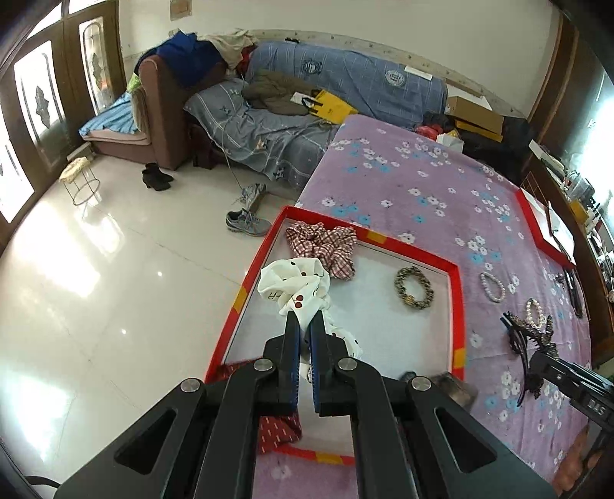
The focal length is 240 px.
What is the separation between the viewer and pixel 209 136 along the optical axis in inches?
50.23

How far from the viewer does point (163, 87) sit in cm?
96.6

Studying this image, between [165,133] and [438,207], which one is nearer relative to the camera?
[438,207]

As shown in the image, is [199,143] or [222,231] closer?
[222,231]

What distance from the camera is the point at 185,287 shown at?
1.074m

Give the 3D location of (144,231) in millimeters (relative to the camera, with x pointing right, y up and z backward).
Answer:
(-1011, 159, -1232)

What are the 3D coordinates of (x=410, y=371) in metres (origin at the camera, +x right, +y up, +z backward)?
(0.118, -0.129, -0.223)

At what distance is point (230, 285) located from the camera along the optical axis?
1.111m

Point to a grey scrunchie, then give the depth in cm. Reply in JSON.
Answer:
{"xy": [453, 386], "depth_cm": 16.7}

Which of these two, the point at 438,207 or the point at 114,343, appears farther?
the point at 114,343

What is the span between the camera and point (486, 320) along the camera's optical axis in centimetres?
27.7

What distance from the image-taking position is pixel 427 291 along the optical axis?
0.284m

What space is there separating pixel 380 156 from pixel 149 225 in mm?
1402

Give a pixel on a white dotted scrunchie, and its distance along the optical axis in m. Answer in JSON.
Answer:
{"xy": [295, 292], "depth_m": 0.128}

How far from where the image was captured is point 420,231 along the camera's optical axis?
360 millimetres

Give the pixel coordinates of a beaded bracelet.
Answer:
(414, 288)

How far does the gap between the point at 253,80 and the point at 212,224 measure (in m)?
1.099

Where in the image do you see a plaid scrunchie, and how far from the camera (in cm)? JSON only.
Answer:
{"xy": [326, 246], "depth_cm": 25.9}

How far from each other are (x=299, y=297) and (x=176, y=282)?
117.1 centimetres

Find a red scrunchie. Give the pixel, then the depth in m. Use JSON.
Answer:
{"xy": [276, 430], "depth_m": 0.144}

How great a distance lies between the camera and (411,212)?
0.382 m

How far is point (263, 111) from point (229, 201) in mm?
628
